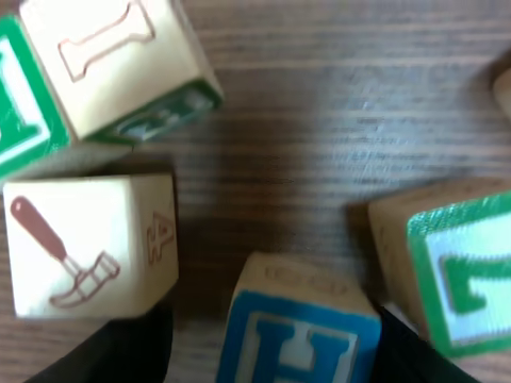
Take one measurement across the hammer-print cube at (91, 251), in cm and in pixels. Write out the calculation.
Actual span ≈ 3.1 cm
Endpoints: (88, 176), (95, 317)
Apparent span = √((95 - 88)² + (317 - 176)²) = 141 px
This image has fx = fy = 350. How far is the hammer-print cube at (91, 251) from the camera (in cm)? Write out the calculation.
Depth = focal length · actual span / apparent span = 350 · 3.1 / 141 = 7.7 cm
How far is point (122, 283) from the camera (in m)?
0.074
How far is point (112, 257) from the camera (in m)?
0.074
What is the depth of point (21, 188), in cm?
7.5
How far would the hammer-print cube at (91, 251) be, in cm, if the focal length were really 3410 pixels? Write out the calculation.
Depth = focal length · actual span / apparent span = 3410 · 3.1 / 141 = 75.0 cm
